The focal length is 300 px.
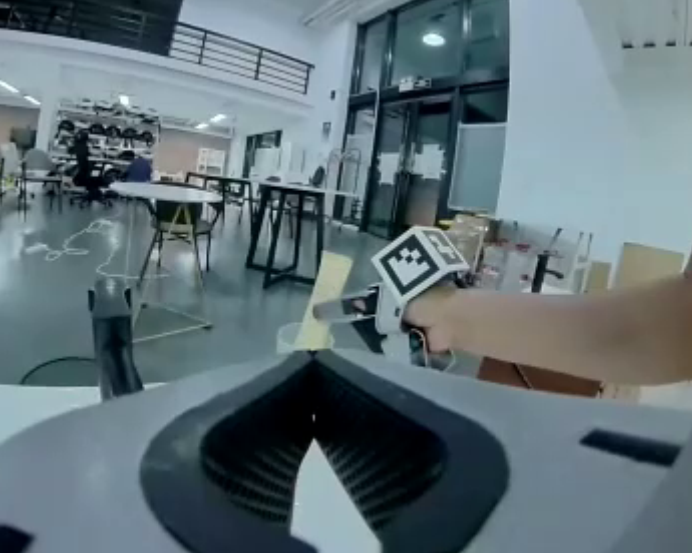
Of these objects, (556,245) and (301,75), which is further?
(301,75)

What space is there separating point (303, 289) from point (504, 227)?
2448mm

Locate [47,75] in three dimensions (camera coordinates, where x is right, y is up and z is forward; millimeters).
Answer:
(-5397, 3338, 3071)

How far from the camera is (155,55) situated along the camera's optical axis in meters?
3.84

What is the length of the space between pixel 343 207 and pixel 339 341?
4.89 metres

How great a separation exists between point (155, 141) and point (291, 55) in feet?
12.36

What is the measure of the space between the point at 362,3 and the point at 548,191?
506.5 centimetres

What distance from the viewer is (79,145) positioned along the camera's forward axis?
3.23m

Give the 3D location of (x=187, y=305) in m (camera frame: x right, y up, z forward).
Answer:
(-0.896, -0.197, 1.623)

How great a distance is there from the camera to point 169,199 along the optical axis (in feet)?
3.31

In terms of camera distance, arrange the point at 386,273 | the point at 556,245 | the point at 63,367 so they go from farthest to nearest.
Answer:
the point at 556,245, the point at 63,367, the point at 386,273

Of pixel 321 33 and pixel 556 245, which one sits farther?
pixel 321 33

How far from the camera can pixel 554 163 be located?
2.94m

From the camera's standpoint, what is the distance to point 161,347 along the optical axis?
47.54 inches

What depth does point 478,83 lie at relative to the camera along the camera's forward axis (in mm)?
3640

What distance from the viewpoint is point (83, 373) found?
0.90 metres

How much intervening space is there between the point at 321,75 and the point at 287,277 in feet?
18.66

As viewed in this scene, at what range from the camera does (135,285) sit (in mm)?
1683

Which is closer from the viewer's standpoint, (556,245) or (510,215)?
(556,245)

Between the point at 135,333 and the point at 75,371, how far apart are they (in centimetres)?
36.1

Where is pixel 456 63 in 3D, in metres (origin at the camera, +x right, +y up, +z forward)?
(1.866, 3.255, 3.927)

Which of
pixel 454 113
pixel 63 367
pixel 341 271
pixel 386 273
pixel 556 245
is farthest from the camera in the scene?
pixel 454 113

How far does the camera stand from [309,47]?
5.87 meters
